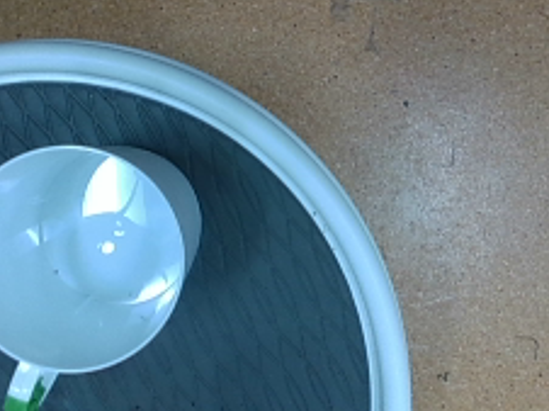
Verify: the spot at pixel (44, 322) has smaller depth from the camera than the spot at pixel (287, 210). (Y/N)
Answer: Y
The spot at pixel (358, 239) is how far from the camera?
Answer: 30.4 centimeters
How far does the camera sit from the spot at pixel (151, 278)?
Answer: 30.5 centimeters
